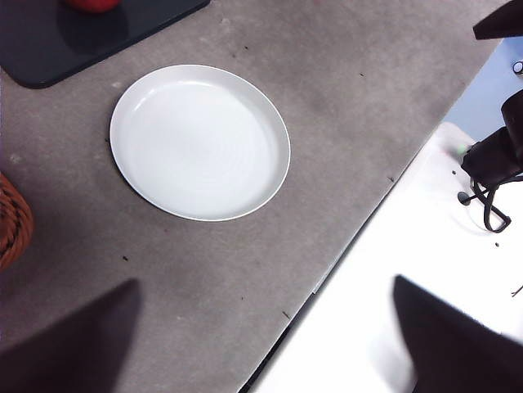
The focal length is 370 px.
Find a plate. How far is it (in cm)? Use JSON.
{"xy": [200, 143], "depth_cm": 40.2}
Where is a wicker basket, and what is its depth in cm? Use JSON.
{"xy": [17, 224], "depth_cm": 26.4}
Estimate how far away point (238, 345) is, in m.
0.338
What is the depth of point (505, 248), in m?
0.478
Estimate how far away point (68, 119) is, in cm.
37.2
